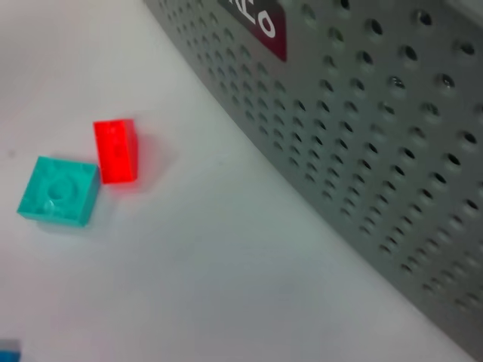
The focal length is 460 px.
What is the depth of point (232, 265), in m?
0.216
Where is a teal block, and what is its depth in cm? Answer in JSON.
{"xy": [59, 191], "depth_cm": 22.6}
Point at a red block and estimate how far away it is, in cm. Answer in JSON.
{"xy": [116, 151], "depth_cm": 22.7}
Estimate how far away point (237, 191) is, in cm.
23.2
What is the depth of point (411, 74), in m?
0.100
